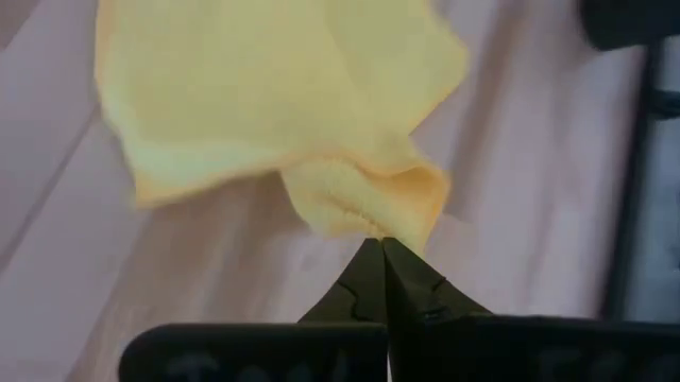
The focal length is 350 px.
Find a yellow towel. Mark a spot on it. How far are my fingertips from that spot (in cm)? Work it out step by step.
Where the fingertips would meet: pixel (374, 252), depth: about 10.9 cm
Yellow towel: pixel (253, 86), depth: about 20.5 cm
Ahead = object depth - fingertip depth = 20.5 - 10.9 = 9.6 cm
Right of the fingertips: about -6.3 cm
Down from the fingertips: about -8.3 cm
Distance = sqrt(ahead^2 + right^2 + down^2) = sqrt(9.6^2 + (-6.3)^2 + (-8.3)^2) = 14.2 cm
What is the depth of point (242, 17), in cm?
20.5
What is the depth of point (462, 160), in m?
0.28
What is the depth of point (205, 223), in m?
0.19
